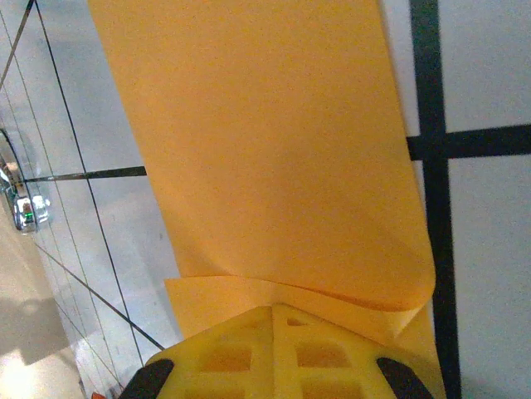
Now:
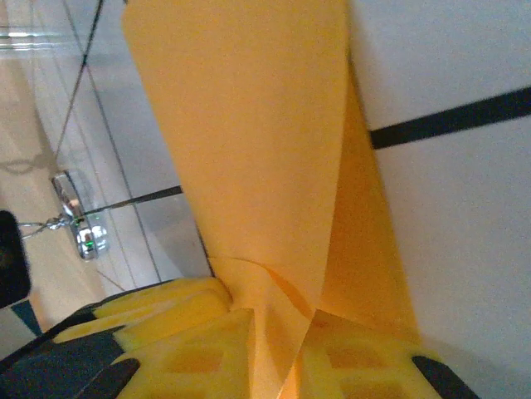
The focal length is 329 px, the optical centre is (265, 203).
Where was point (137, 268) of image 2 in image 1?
[84, 247]
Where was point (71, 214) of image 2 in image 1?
[8, 179]
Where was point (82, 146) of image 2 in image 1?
[25, 104]
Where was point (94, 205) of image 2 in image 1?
[37, 173]
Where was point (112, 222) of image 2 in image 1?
[58, 194]
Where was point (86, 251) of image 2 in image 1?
[24, 223]
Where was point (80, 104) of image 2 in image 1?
[25, 53]
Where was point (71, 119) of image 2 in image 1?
[12, 69]
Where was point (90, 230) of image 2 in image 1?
[30, 200]
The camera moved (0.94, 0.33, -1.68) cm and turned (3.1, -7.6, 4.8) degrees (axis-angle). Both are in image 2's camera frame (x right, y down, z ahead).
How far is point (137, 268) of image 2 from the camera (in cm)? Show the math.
Match in image 1: (84, 247)
Lens distortion: small
Corrected for the turn = (84, 247) rotated by (-3.1, 7.6, -4.8) degrees = (141, 275)
Shift in y = 275 − 268 = 7 px, too small to triangulate
Depth by eye ≈ 29.3 cm
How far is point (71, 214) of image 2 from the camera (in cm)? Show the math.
Match in image 1: (8, 179)
Lens distortion: small
Corrected for the turn = (8, 179) rotated by (-3.1, 7.6, -4.8) degrees = (72, 216)
Shift in y = 216 − 214 = 2 px, too small to triangulate
Depth by eye ≈ 45.8 cm
